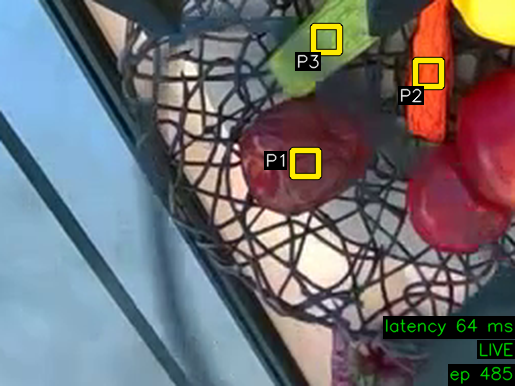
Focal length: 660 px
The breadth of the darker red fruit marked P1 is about 89 mm.
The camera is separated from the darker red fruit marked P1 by 400 mm.
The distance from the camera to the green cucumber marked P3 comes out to 393 mm.
